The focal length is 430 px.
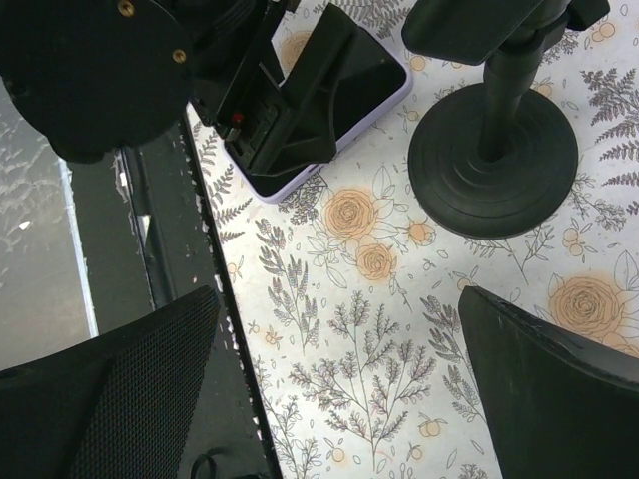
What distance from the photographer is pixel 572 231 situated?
0.279m

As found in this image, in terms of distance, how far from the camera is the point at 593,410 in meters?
0.070

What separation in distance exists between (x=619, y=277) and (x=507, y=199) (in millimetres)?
87

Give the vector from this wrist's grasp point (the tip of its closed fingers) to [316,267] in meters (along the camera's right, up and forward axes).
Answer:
(-0.009, -0.002, 0.178)

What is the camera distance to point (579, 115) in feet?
0.949

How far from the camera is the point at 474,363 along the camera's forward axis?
135 mm

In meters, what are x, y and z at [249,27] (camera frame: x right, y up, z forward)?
(-0.035, 0.107, 0.220)

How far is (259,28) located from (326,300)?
186 mm

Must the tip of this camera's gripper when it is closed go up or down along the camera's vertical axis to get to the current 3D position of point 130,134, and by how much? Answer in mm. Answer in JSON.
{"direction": "up", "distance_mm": 57}

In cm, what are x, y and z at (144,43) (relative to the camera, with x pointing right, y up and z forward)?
(-5.4, 6.1, 13.6)

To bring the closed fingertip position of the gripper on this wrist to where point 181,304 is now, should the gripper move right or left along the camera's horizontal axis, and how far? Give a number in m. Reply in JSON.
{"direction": "left", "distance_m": 0.046}

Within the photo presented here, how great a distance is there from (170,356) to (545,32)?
6.18 inches

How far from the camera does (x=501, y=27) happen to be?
0.101 metres

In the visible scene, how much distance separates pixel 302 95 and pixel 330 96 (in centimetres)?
2.4

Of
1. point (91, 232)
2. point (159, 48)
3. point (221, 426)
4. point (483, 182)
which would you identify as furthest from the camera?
point (91, 232)

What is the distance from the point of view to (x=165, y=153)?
384 mm

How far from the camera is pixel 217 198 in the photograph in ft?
1.190

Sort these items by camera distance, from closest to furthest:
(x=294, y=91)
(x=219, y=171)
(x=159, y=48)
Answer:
(x=159, y=48), (x=294, y=91), (x=219, y=171)

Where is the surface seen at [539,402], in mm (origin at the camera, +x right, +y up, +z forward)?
(48, -35, 90)

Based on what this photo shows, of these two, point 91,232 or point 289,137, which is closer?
point 289,137

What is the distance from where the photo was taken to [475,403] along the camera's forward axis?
27.9 cm

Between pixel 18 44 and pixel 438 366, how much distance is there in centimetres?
27.3

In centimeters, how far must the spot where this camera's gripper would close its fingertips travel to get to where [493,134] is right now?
15.8

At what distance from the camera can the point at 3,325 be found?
40.4cm

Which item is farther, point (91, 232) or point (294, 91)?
point (91, 232)

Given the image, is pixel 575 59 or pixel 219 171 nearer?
pixel 575 59

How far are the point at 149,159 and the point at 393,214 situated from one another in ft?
0.732
